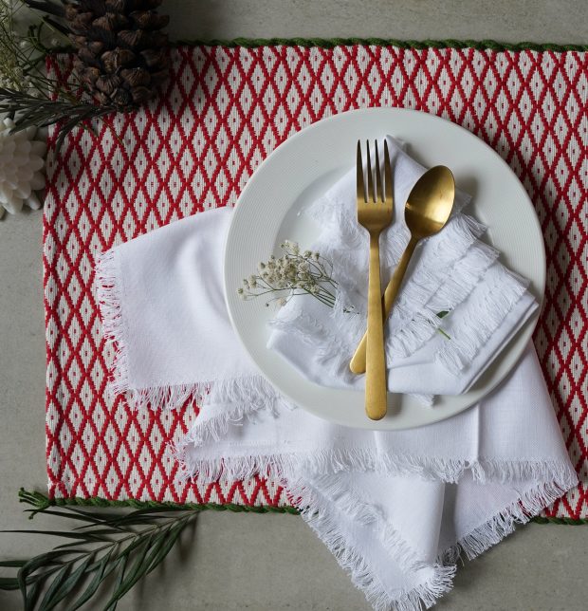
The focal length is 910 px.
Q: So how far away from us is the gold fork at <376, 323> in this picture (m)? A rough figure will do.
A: 0.65
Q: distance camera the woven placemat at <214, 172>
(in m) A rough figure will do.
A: 0.73
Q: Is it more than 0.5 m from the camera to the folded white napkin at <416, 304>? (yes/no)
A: Yes
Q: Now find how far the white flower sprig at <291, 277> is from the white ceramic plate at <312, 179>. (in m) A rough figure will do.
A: 0.09
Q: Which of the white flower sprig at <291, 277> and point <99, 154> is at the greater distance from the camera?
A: point <99, 154>
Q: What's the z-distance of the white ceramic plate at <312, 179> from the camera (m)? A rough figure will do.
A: 0.68
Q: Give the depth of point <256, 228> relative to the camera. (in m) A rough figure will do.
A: 0.68
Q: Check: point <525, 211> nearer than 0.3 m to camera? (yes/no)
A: No
